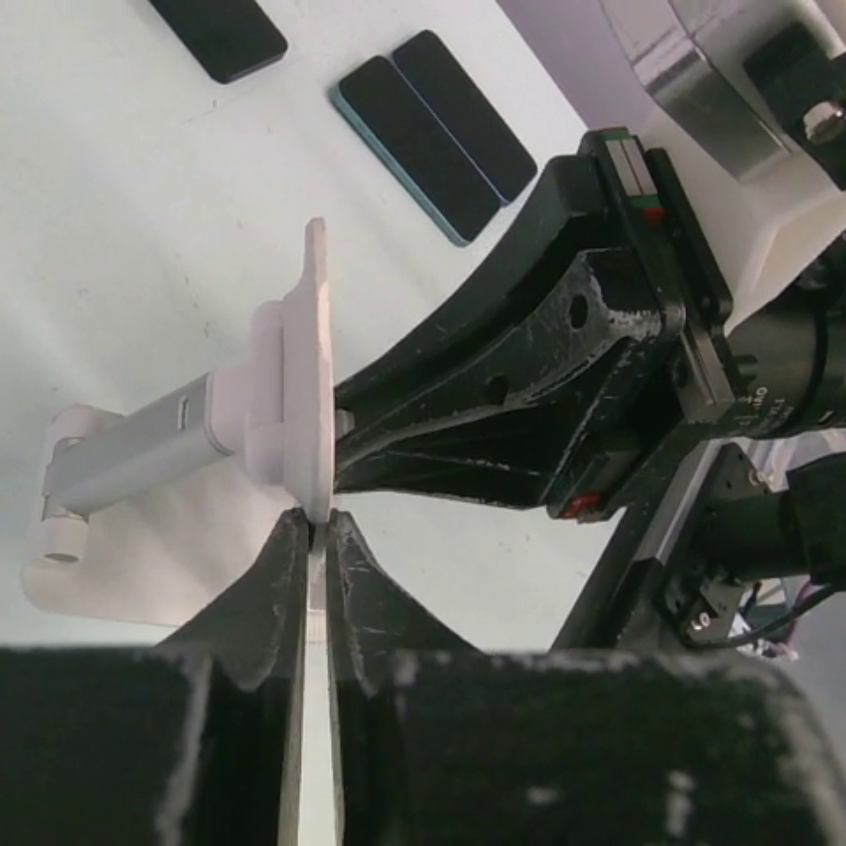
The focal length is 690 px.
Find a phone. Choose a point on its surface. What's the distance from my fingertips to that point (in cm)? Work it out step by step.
Where the fingertips would meet: at (316, 510), depth ≈ 14.9 cm
Phone: at (376, 97), depth ≈ 49.1 cm
Forward = object depth − fingertip depth = 49.1 − 14.9 = 34.2 cm
Right of the fingertips ≈ 3.8 cm
Down from the fingertips ≈ -25.5 cm
Distance = √(forward² + right² + down²) = √(34.2² + 3.8² + (-25.5)²) = 42.8 cm
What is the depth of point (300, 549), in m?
0.116
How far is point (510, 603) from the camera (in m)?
0.430
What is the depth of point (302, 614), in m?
0.090
